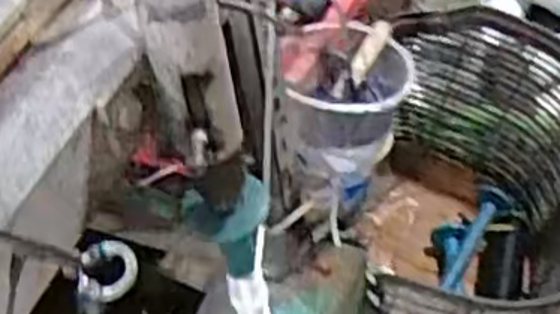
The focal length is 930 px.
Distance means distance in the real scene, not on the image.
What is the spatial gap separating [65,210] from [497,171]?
2.546 ft

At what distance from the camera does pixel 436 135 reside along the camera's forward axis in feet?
3.53

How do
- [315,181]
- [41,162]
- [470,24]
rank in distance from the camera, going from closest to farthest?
[41,162], [315,181], [470,24]

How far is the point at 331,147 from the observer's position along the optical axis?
0.67 m

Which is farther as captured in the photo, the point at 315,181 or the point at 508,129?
the point at 508,129

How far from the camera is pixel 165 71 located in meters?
0.41

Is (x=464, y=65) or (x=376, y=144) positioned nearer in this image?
(x=376, y=144)

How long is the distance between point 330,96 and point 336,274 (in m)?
0.14

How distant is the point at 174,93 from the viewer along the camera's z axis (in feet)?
1.37

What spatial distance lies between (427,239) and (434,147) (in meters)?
0.12

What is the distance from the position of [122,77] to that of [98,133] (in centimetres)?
2.7

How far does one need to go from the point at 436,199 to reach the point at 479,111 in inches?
4.53

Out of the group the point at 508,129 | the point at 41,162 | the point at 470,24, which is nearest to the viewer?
the point at 41,162

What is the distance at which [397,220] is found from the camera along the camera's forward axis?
106.6 cm

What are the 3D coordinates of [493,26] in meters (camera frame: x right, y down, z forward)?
(0.222, -0.136, 0.950)

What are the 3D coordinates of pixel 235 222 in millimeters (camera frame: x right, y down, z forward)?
(-23, 35, 499)

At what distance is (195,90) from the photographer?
413 millimetres

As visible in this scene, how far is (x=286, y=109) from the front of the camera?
0.61m

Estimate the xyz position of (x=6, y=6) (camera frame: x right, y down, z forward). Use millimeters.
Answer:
(-121, -67, 421)

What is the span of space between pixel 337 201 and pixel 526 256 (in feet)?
1.21

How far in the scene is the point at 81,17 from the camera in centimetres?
43.8

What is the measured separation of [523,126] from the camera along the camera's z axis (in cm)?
104.1

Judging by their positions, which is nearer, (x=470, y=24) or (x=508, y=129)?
(x=470, y=24)
